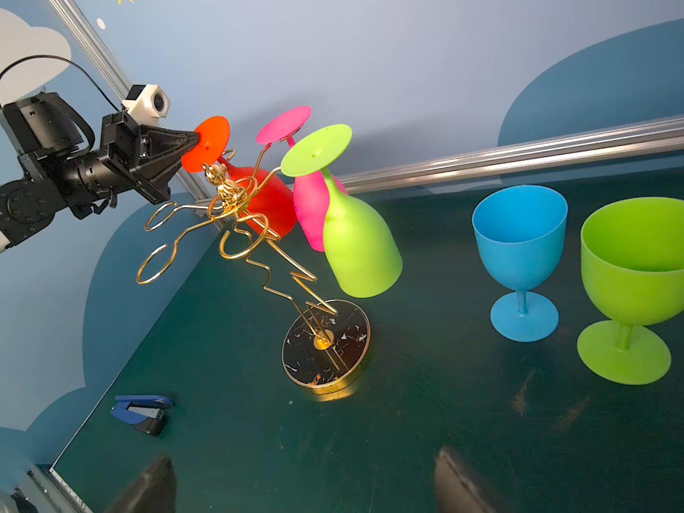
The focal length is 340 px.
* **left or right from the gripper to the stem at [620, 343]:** right
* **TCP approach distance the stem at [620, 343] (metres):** 0.230
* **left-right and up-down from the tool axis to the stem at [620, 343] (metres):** 0.353 right, then 0.140 down
